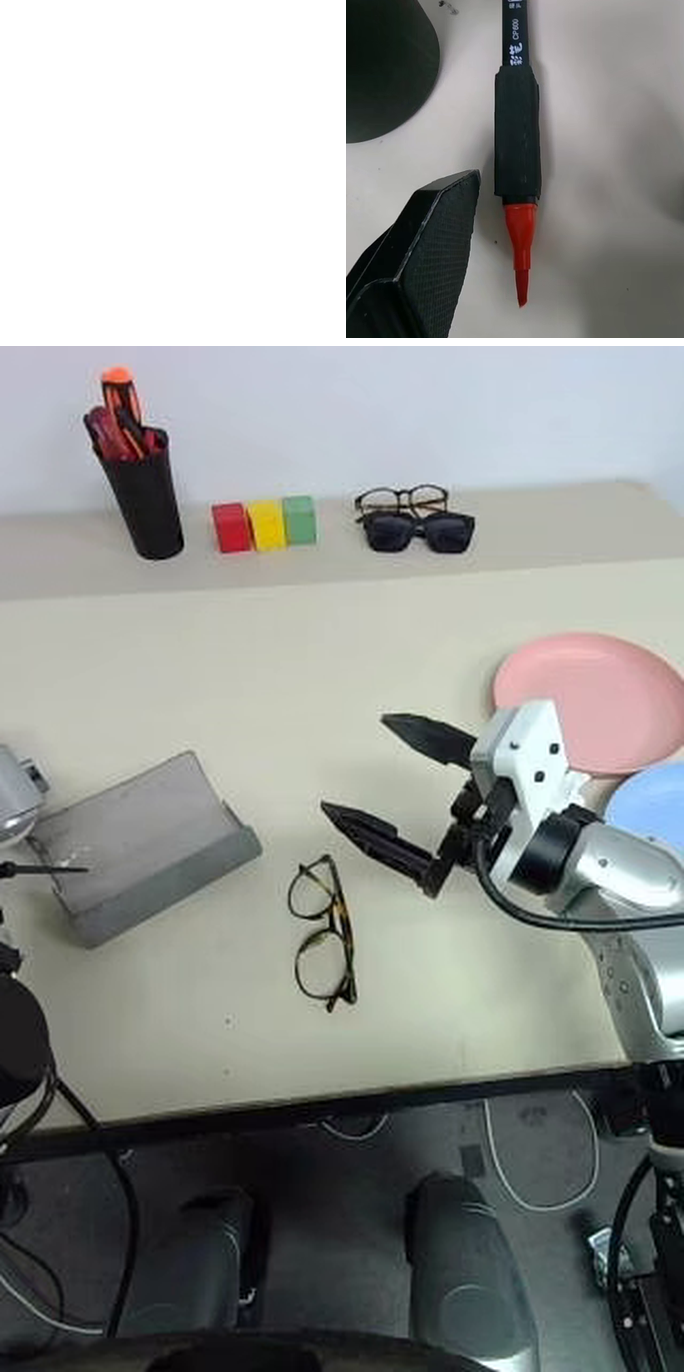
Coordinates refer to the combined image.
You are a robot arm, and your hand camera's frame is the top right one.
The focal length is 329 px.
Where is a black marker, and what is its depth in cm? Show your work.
Location: (515, 131)
Endpoints: (494, 129), (539, 129)
Size in the image = 539 − 494 = 45 px
Physical size ≈ 1.5 cm
Distance = focal length × physical size / size in the image = 329 × 1.5 / 45 = 11.0 cm
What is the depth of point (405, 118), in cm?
12.5
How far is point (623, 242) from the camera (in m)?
0.105
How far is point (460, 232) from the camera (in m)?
0.084
